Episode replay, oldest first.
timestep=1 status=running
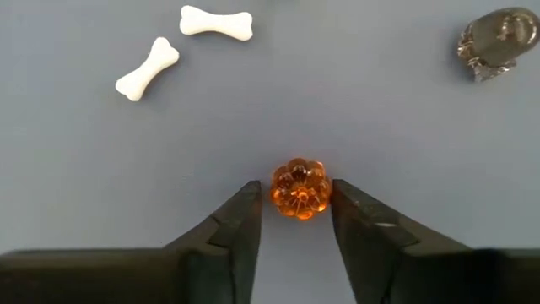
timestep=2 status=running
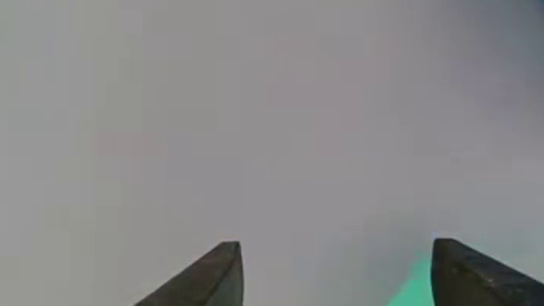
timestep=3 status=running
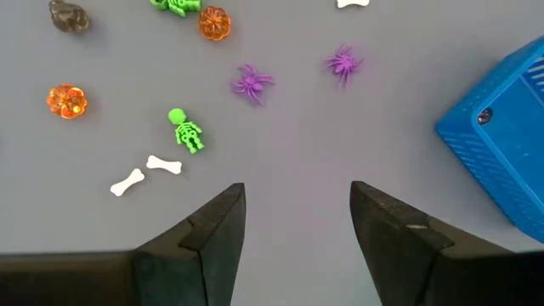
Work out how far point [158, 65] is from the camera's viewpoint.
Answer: The depth is 20.4cm.
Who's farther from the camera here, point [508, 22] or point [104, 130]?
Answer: Point [508, 22], I'd say.
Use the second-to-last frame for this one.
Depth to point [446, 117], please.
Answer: 19.8cm, roughly.
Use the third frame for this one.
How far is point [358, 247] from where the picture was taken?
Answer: About 22.6cm.
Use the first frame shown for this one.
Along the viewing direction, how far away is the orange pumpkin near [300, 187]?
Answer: 9.8cm, roughly.
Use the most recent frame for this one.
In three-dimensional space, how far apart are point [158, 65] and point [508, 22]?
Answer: Straight line: 29.1cm.
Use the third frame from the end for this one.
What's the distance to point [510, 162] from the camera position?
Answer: Close to 10.8cm.
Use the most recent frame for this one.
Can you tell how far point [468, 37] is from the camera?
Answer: About 22.9cm.
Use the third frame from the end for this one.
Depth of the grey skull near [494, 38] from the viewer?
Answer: Depth: 8.7cm.
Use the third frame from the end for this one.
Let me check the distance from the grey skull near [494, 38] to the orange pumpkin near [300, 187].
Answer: Close to 8.0cm.
